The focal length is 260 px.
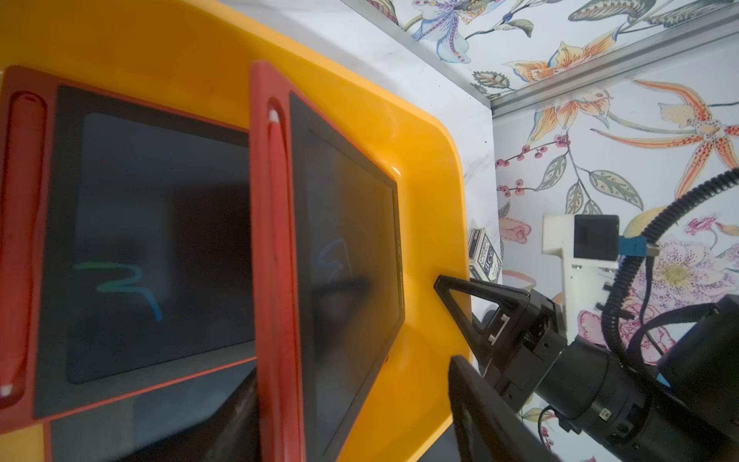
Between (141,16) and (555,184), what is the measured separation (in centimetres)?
61.4

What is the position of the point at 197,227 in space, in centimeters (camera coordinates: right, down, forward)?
(-9.9, 0.1, 15.1)

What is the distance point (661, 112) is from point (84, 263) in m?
0.688

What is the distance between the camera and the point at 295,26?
222 millimetres

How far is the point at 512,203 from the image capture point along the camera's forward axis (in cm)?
56.3

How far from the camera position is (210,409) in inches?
6.23

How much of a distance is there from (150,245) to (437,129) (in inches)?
8.32

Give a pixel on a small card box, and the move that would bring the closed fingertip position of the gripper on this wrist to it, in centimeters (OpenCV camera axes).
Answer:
[485, 255], offset (18.8, -0.6, 31.2)

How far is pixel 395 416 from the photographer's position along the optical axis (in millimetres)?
215

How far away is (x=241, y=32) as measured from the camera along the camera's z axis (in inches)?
4.61

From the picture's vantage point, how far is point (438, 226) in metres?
0.265

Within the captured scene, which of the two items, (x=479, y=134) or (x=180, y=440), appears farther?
(x=479, y=134)

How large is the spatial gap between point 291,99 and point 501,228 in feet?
1.952

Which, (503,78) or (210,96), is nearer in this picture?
(210,96)

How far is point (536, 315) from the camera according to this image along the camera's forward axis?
0.666 feet

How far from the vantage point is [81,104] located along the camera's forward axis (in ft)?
0.405

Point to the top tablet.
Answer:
(348, 260)

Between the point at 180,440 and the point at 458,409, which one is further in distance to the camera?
the point at 180,440

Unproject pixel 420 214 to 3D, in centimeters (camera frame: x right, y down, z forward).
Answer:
(5.8, -1.1, 27.7)
